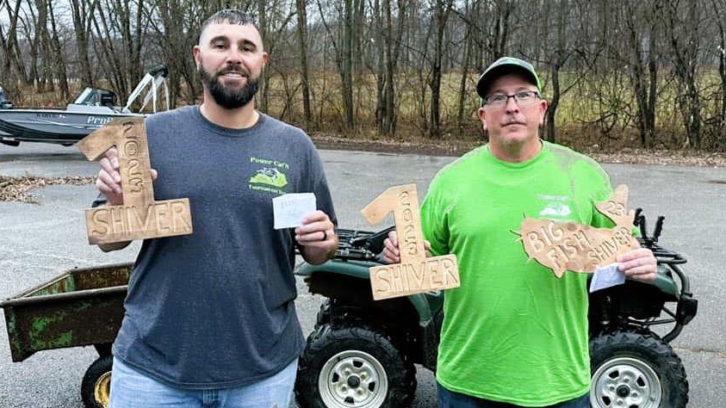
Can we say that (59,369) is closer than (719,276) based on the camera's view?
Yes

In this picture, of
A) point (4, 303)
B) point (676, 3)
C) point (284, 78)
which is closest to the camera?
point (4, 303)

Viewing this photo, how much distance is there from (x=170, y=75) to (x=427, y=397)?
2239 centimetres

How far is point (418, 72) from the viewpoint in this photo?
22.0 metres

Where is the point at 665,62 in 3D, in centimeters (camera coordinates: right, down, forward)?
(891, -417, 1842)

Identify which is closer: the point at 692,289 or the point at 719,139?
the point at 692,289

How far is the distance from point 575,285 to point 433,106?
1970cm

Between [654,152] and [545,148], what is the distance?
57.2ft

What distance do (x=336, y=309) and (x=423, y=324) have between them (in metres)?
0.60

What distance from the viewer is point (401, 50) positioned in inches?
865

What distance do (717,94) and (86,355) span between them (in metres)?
18.7

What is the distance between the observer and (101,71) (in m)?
27.8

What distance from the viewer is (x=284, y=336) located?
2133 mm

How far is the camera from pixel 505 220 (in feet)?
7.13

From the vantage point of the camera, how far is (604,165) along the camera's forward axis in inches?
587

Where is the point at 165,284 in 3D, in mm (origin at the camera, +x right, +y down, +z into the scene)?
(-627, 256, 2007)

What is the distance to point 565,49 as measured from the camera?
1911 centimetres

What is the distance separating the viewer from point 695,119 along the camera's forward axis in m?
18.2

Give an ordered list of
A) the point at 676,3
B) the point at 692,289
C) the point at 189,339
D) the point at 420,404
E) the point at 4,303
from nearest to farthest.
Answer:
the point at 189,339 → the point at 4,303 → the point at 420,404 → the point at 692,289 → the point at 676,3

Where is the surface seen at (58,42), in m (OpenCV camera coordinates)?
(-14.32, -7.61, 29.71)

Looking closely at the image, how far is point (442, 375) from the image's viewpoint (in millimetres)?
2336

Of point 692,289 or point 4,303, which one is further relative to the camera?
point 692,289

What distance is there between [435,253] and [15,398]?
322 centimetres
